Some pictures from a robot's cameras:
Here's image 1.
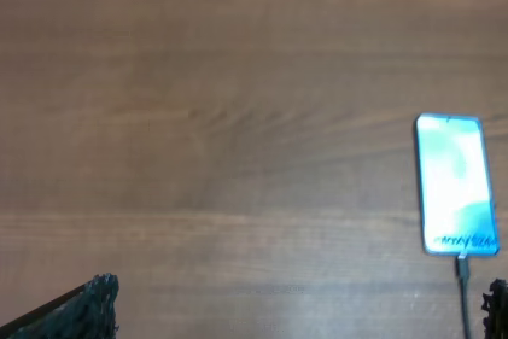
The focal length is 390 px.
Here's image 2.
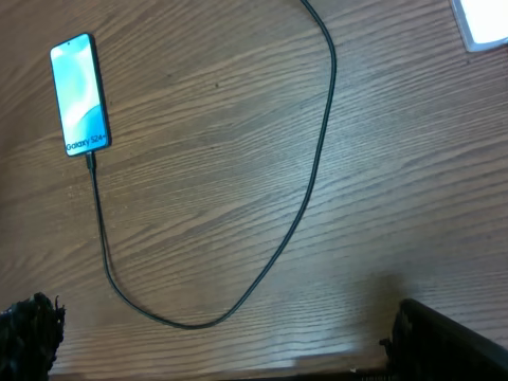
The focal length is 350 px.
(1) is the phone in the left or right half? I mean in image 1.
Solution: right
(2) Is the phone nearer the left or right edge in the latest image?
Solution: left
